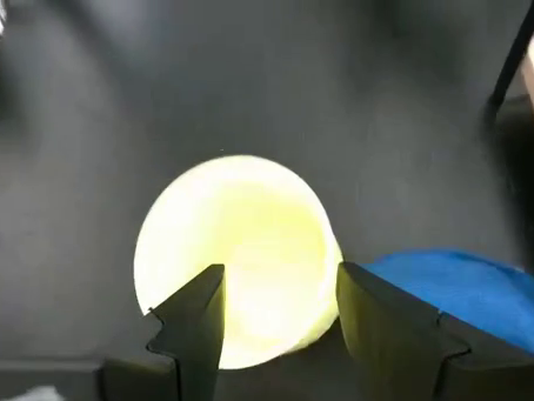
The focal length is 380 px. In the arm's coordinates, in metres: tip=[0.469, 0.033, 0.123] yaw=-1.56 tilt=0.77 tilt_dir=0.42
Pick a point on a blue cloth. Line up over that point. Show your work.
Blue cloth: pixel (486, 293)
Going straight down, the gripper lands at: (340, 311)
Gap right in the picture ≈ 0.072 m
Gap up in the picture ≈ 0.004 m
Picture right, in the arm's axes = (cos(yaw), sin(yaw)) = (cos(-1.56), sin(-1.56)) = (0.011, -1.000)
Picture up, in the arm's axes = (-sin(yaw), cos(yaw)) = (1.000, 0.011)
Move = gap right × picture right + gap up × picture up = 0.072 × (0.011, -1.000) + 0.004 × (1.000, 0.011) = (0.005, -0.072) m
New position = tip + move = (0.469, 0.033) + (0.005, -0.072) = (0.474, -0.039) m
Length of the move = √(0.005² + (-0.072)²) = 0.072 m
Already lined up (within 0.02 m)? 0.072 ≥ 0.02, so no
